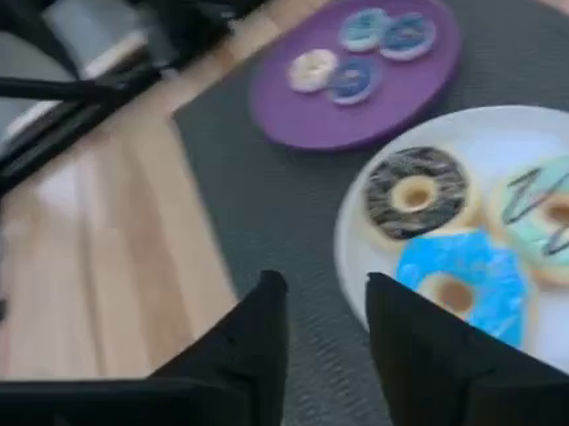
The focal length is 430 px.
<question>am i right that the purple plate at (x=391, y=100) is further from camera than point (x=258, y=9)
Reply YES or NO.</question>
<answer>NO</answer>
